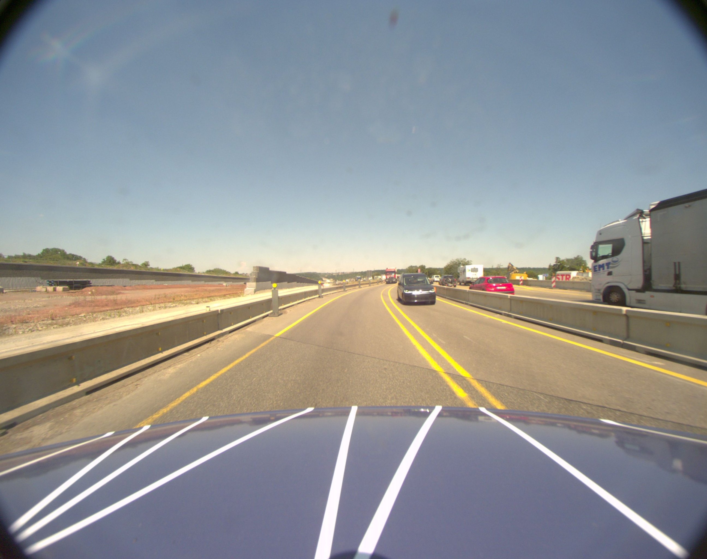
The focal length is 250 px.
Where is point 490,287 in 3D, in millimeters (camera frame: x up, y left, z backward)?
(-319, -8119, -14875)

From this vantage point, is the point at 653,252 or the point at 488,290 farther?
the point at 488,290

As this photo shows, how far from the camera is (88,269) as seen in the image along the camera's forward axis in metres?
56.5

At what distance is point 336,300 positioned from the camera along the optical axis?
19.9m

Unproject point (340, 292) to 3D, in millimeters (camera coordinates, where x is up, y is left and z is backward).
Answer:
(-1253, 1806, -31657)

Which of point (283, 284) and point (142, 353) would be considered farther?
point (283, 284)

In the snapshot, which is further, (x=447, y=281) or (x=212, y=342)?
(x=447, y=281)

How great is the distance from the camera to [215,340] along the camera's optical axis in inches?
266

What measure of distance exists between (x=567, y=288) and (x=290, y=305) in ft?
77.2

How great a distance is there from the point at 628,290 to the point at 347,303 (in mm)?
13243

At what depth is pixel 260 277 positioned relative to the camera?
45.7 metres

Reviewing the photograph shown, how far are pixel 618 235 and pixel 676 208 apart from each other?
2350mm

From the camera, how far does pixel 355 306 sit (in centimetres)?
1519

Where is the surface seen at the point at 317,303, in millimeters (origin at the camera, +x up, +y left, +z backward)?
(-1498, 2639, -17408)

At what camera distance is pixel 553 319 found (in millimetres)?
6831

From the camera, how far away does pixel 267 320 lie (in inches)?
429

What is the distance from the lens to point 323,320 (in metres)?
10.4

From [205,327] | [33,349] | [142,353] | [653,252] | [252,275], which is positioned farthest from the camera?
[252,275]

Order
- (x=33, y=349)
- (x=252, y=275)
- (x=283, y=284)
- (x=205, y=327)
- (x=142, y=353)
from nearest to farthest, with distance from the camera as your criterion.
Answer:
1. (x=142, y=353)
2. (x=205, y=327)
3. (x=33, y=349)
4. (x=252, y=275)
5. (x=283, y=284)

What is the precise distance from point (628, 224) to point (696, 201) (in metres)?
2.59

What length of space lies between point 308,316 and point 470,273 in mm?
29113

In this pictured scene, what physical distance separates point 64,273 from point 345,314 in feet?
234

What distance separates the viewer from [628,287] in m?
10.00
